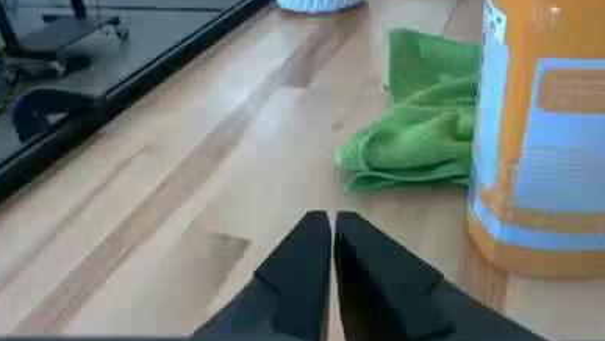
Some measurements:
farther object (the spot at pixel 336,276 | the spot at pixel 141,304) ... spot at pixel 141,304
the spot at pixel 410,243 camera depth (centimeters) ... 29
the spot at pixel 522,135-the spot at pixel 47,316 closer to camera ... spot at pixel 522,135
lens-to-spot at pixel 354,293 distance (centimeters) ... 9
